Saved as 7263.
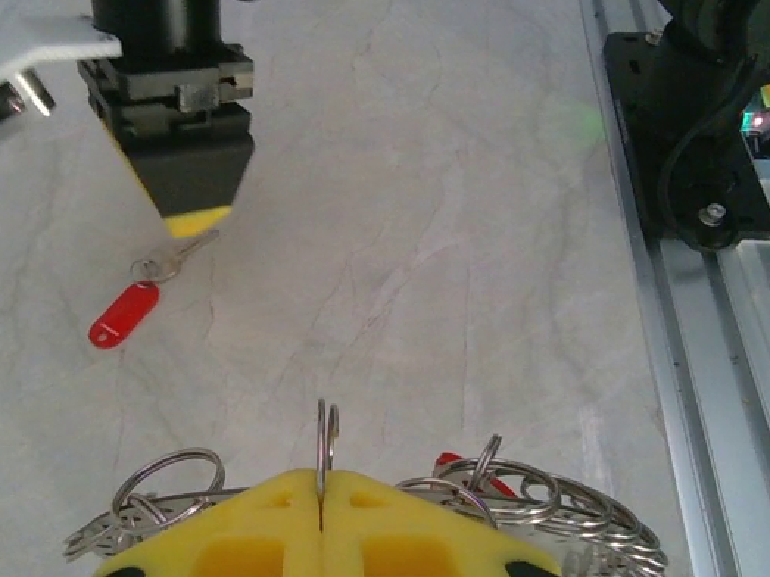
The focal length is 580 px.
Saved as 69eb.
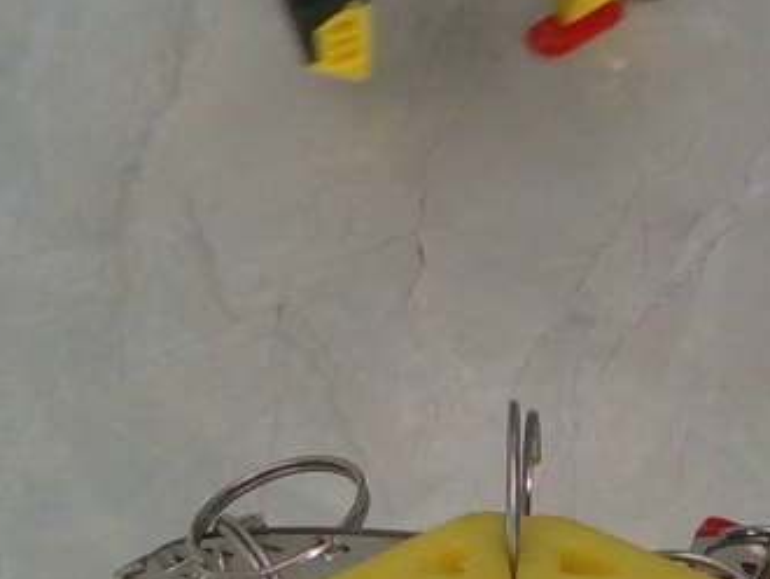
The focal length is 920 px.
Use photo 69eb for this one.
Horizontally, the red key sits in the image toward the right.
